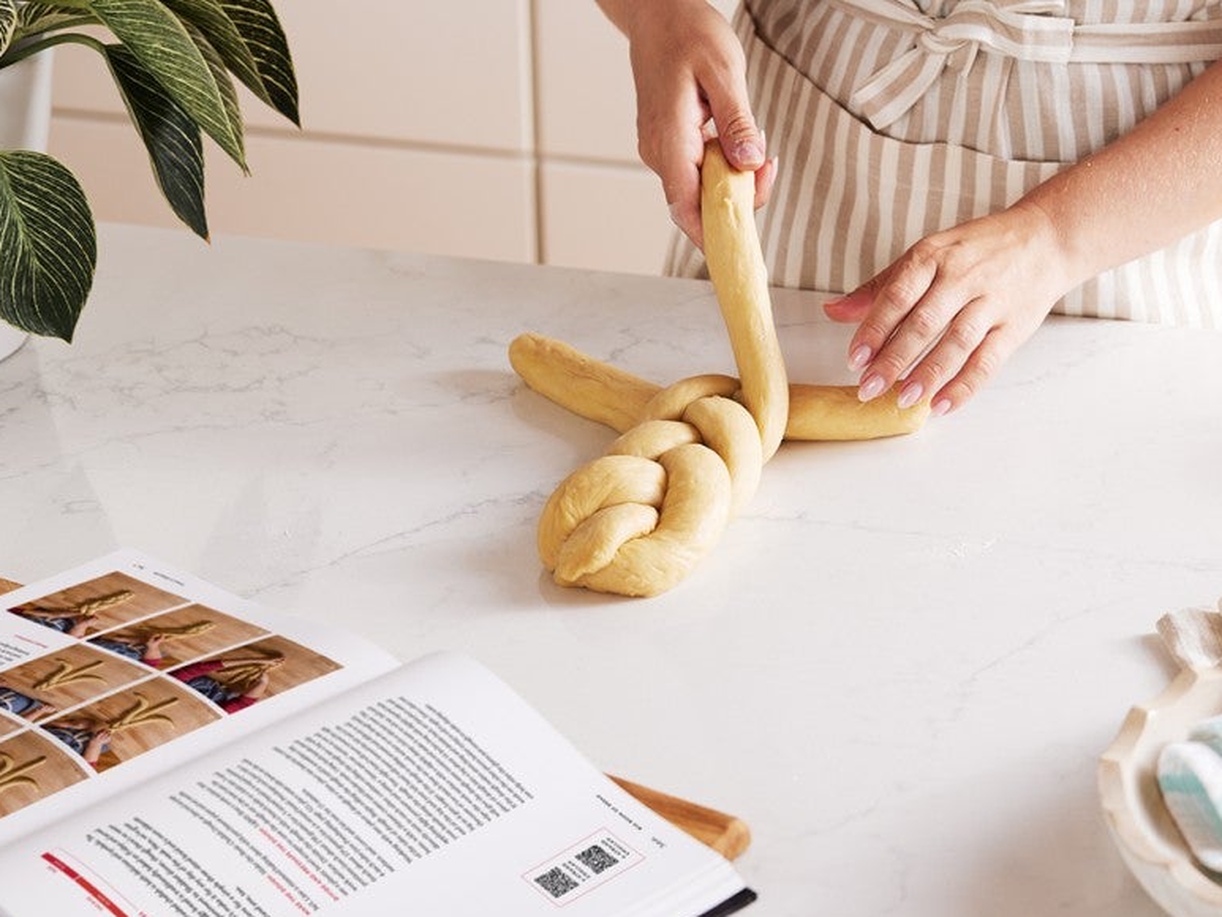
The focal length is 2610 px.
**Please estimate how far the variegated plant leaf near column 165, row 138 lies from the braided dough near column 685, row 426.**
1.3 feet

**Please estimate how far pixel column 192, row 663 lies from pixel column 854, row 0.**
2.6 feet

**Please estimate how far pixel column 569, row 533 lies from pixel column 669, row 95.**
1.1 feet

